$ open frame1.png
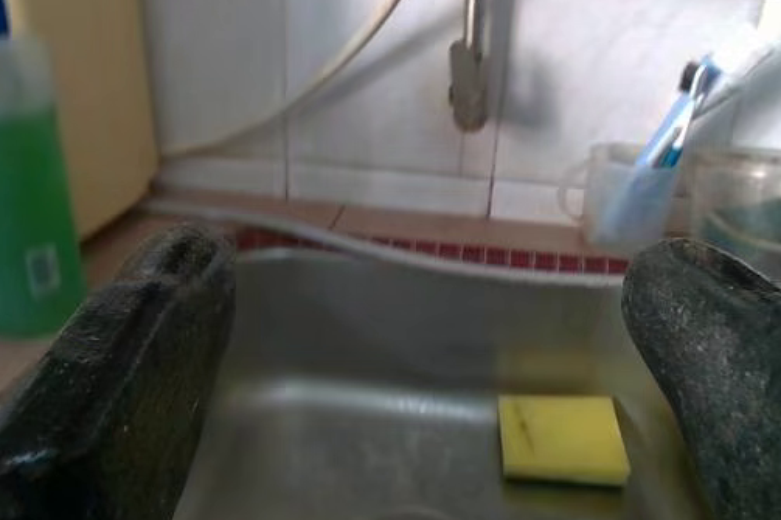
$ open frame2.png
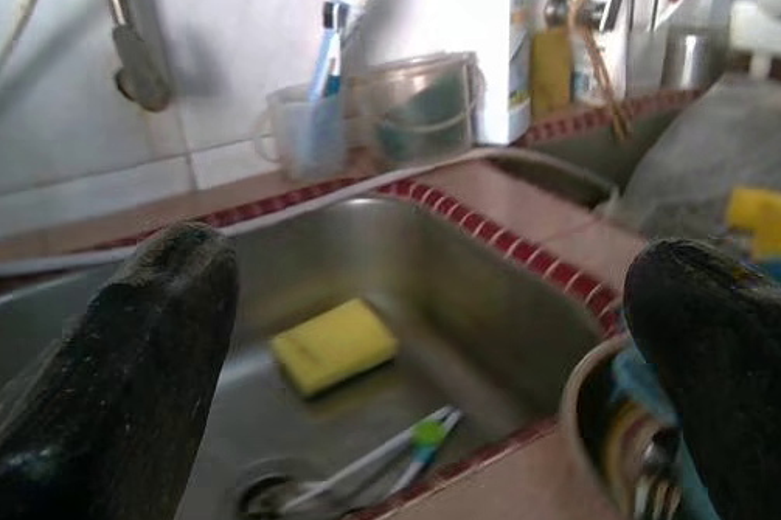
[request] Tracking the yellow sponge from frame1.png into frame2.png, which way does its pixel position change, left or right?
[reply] left
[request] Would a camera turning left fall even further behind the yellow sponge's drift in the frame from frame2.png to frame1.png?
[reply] yes
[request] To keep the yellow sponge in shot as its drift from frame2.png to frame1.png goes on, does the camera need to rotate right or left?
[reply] right
